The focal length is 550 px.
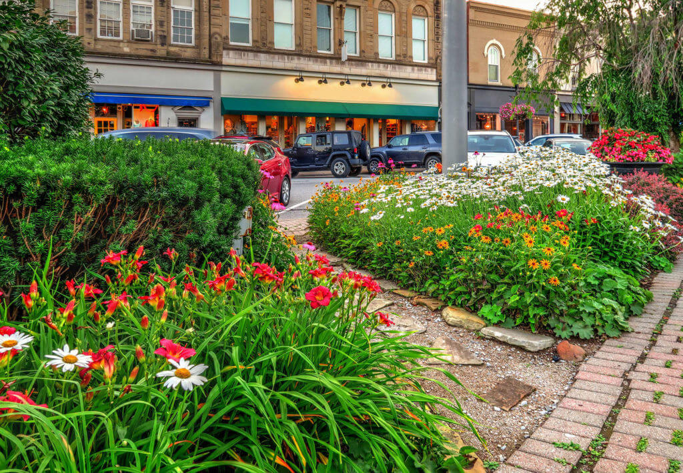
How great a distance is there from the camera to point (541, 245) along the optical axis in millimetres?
4289

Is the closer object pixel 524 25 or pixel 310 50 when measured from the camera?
pixel 310 50

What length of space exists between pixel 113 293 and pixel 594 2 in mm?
12500

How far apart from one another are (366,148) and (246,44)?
907cm

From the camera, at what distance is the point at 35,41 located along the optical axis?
4875 millimetres

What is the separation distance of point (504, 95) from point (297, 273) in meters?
33.4

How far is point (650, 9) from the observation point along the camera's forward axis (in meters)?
11.4

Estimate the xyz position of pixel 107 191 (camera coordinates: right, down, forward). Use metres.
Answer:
(-1.27, -0.24, 2.98)

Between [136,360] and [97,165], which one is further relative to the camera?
[97,165]

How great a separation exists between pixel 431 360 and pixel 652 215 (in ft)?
12.4

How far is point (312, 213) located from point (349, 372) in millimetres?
5647

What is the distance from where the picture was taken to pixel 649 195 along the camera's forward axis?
21.6ft

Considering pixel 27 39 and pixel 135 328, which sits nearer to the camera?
pixel 135 328

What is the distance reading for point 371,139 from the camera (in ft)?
97.2

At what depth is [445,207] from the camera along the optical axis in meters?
5.95

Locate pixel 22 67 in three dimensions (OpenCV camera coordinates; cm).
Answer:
(-269, -143, 462)

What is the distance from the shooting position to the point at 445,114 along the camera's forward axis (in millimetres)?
7203

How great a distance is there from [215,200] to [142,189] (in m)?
0.46

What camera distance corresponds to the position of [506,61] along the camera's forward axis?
3338 centimetres

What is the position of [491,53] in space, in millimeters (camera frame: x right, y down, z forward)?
(9028, -11059, 33062)

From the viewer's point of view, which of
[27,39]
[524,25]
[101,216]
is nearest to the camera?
[101,216]

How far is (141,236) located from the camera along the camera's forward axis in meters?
3.22

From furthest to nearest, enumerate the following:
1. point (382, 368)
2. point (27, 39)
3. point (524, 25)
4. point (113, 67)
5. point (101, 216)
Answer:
point (524, 25) > point (113, 67) > point (27, 39) > point (101, 216) > point (382, 368)
